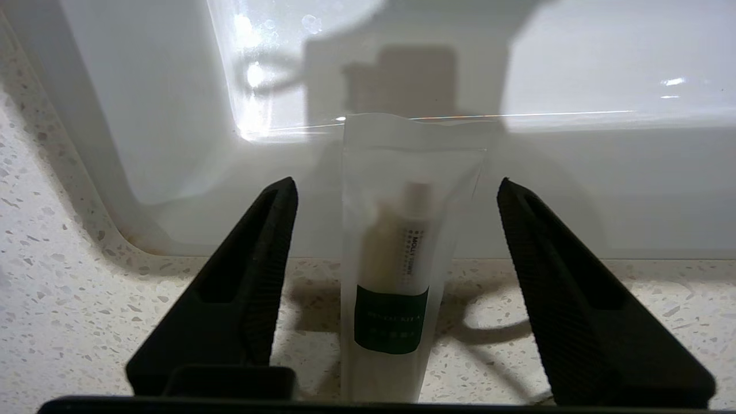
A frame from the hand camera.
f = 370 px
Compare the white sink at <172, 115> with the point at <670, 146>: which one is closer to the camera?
The white sink at <172, 115> is closer.
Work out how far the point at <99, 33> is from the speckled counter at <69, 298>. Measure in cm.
Somewhere around 11 cm.
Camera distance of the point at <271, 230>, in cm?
That's 9 cm.
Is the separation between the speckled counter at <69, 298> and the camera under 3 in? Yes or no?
no
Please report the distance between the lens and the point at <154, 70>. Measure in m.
Approximately 0.16 m.
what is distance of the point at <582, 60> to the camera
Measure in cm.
Roughly 21 cm.
